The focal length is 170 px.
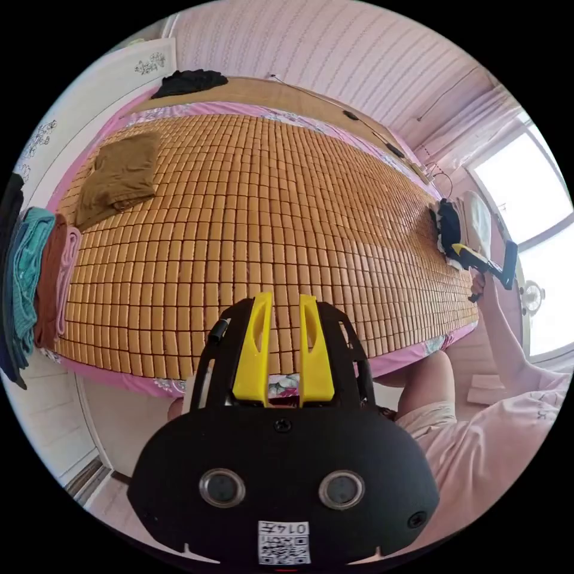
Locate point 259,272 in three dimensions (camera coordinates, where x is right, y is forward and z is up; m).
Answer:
(-0.056, 0.322, 0.038)

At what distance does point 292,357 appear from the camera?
30.4 centimetres

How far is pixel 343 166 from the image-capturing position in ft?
1.689

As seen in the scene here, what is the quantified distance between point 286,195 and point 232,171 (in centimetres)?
16.1

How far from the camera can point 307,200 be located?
0.406 meters

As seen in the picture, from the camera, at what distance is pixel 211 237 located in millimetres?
306

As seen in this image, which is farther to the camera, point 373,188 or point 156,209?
point 373,188

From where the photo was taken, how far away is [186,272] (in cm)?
27.8

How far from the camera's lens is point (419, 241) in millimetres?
563

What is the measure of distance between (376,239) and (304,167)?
31.7 cm

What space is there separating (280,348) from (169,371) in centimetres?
20.9

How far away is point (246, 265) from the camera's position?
31.7 centimetres

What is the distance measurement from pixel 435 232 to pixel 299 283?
890 millimetres

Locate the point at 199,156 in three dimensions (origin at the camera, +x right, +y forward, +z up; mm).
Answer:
(-252, 341, 382)

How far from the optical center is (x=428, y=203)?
751mm

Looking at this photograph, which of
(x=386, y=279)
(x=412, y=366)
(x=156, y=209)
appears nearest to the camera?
(x=156, y=209)

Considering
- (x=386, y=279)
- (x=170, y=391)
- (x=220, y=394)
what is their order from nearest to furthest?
1. (x=220, y=394)
2. (x=170, y=391)
3. (x=386, y=279)

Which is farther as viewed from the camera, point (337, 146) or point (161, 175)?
point (337, 146)

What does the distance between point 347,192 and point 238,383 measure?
23.01 inches

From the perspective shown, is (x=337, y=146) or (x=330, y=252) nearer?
(x=330, y=252)

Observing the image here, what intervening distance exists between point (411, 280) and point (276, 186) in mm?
506

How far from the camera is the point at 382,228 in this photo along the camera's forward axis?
487 mm

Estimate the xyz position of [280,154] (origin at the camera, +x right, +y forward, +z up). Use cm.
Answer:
(-2.7, 42.7, 43.6)
